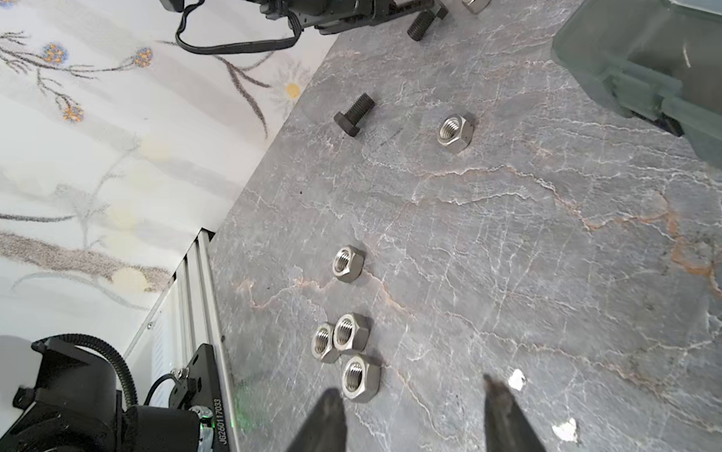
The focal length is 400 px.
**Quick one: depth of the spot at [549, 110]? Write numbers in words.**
Nine inches

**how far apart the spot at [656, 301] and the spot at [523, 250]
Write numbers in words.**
Three inches

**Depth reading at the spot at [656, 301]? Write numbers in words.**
Six inches

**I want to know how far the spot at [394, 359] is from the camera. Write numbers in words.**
Ten inches

